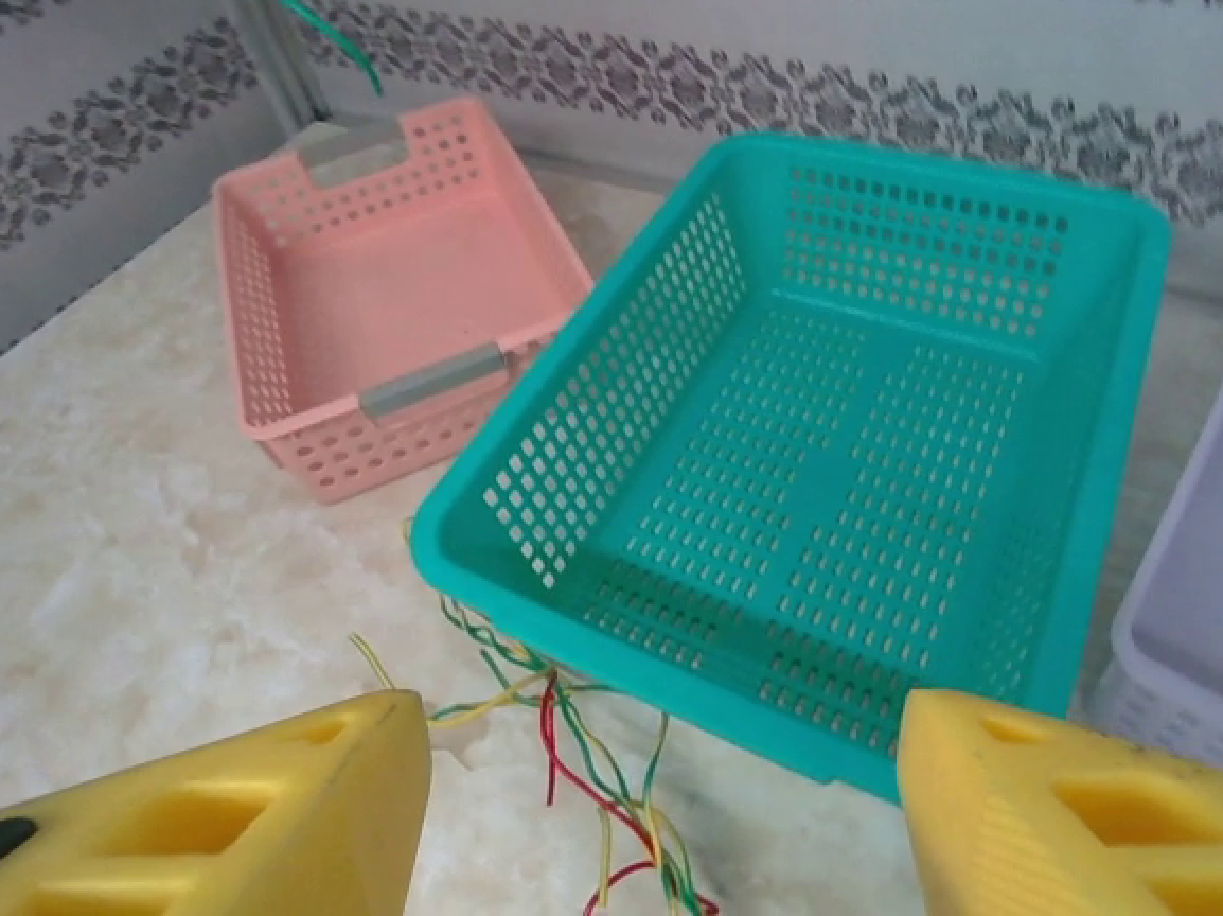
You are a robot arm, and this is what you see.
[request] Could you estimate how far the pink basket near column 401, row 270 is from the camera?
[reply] about 64.7 cm
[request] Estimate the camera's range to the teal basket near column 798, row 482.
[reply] about 47.3 cm
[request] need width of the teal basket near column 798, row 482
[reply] about 26.0 cm
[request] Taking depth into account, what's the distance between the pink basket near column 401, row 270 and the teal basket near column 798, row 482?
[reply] about 36.2 cm
